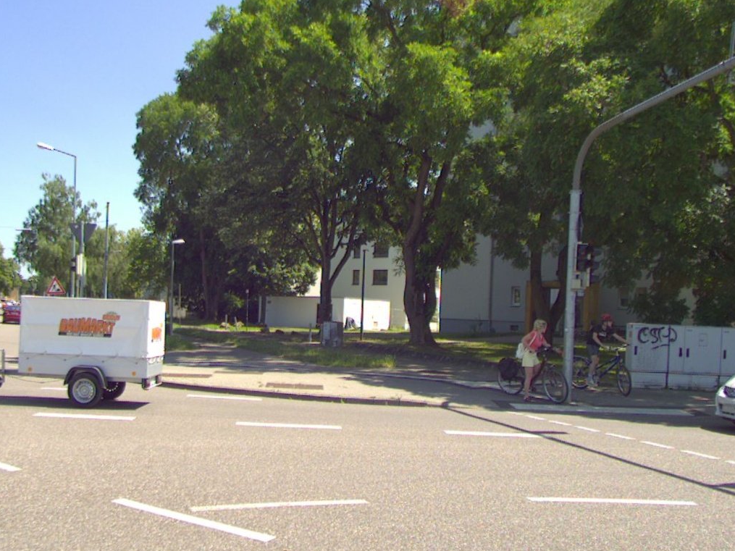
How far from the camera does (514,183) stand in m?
25.1

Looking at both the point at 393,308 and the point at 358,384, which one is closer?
the point at 358,384

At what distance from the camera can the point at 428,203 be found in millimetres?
29690

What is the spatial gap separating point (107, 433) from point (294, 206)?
27281 millimetres

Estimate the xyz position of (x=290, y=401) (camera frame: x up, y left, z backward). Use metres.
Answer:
(-2.21, 1.41, -13.00)

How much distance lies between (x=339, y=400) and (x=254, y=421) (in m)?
4.03

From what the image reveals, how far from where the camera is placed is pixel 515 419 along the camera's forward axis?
11854 mm

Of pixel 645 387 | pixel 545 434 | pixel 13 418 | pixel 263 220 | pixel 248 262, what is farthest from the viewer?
pixel 248 262

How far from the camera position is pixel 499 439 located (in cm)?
942

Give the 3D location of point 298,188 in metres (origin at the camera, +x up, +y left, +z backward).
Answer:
(4.01, 3.38, -34.82)

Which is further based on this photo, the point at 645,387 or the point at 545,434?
the point at 645,387

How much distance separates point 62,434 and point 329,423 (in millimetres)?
3695

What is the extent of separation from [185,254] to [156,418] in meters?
56.3

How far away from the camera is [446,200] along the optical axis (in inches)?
1152

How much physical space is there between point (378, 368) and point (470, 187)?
692 centimetres

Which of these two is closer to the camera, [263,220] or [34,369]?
[34,369]

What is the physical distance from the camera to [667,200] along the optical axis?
55.1ft

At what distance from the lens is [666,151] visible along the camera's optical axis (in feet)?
56.6

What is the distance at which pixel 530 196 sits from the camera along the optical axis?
75.7 ft

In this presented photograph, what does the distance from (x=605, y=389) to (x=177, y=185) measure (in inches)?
2190

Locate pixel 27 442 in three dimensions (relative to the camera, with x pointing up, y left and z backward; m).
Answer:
(-1.72, 3.66, -7.24)

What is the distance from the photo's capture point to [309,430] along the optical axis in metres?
9.26

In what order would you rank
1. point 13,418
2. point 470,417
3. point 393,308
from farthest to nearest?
point 393,308, point 470,417, point 13,418
